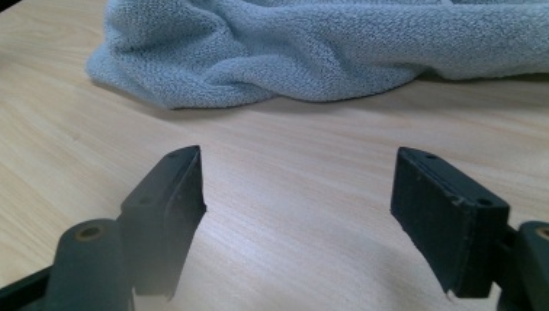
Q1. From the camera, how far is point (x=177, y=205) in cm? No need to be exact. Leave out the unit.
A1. 7

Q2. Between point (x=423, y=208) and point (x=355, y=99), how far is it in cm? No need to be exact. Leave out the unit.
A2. 12

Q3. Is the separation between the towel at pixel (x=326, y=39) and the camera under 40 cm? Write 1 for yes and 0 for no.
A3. 1

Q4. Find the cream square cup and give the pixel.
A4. not in the image

